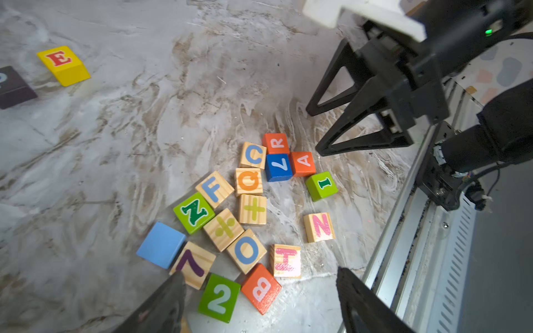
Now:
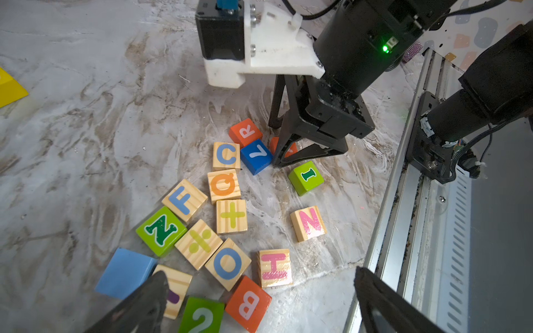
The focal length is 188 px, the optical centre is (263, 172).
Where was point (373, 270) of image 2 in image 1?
[371, 279]
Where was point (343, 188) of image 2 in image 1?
[354, 201]
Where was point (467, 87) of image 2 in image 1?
[483, 124]
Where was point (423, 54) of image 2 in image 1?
[445, 84]
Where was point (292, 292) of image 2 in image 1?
[298, 286]
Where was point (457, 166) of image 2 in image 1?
[463, 196]
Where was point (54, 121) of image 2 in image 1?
[109, 104]
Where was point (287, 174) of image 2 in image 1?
[304, 180]
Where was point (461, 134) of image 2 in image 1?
[472, 166]
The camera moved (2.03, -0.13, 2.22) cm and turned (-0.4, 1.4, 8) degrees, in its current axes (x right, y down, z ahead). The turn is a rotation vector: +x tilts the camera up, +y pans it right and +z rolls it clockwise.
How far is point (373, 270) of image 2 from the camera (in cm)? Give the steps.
Same point in image 1: (371, 279)
Lens distortion: small, but non-square pixels can throw off triangulation
Depth by eye ≈ 21.1 cm
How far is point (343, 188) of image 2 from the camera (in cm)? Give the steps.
Same point in image 1: (354, 201)
Lens distortion: small
Corrected for the turn = (354, 201) rotated by (0.4, -1.4, -8) degrees = (351, 187)
Parallax in x = 351 − 343 = 8 px, too small to triangulate
Depth by eye ≈ 24.7 cm
